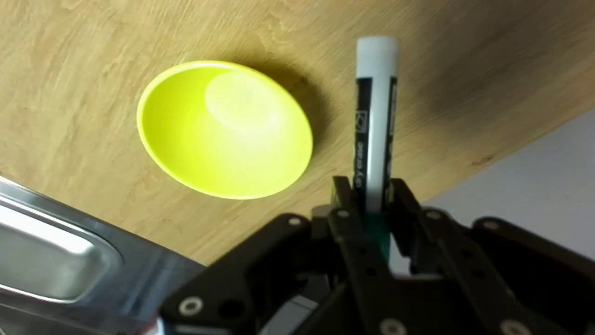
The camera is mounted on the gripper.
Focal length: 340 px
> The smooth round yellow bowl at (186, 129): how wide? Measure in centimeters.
That'd be about 16.6 centimeters.
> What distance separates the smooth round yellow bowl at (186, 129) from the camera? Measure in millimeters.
It's 374 millimeters away.
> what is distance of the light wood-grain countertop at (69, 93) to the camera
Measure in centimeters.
Somewhere near 39.4 centimeters.
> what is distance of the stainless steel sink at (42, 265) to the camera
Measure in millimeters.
About 674 millimeters from the camera.
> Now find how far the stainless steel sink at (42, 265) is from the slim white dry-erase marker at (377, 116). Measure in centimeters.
79.0 centimeters or so.
